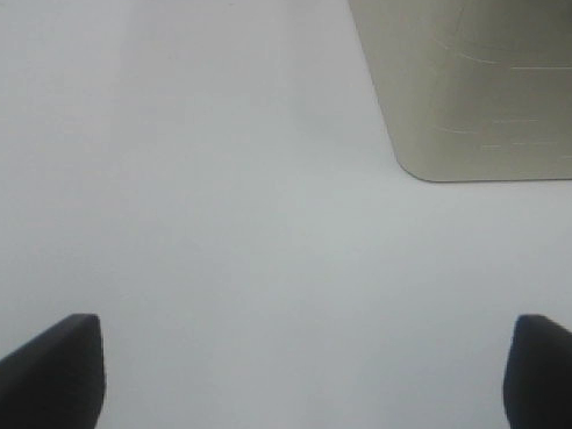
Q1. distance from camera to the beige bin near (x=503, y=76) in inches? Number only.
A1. 14.9

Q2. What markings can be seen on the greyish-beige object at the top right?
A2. It has a few thin, pale lines running roughly sideways across it.

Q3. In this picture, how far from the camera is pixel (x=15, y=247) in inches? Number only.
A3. 16.2

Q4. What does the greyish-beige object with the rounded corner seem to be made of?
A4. Smooth plastic, by the look of it

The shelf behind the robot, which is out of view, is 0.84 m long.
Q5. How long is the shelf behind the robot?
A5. The shelf behind the robot is 0.84 m long.

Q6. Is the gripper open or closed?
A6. The gripper is open, with its two dark fingers wide apart.

